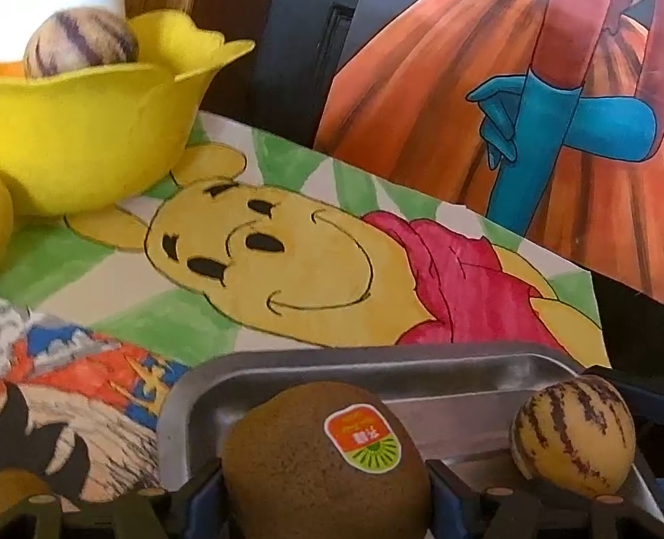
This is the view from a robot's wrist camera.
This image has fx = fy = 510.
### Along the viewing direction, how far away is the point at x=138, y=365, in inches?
7.6in

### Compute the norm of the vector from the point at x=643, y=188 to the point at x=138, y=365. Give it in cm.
65.7cm

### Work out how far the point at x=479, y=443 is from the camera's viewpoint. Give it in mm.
198mm

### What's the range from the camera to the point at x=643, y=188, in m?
0.586m

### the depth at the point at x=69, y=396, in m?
0.172m

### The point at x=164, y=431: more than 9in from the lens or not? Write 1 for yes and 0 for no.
0

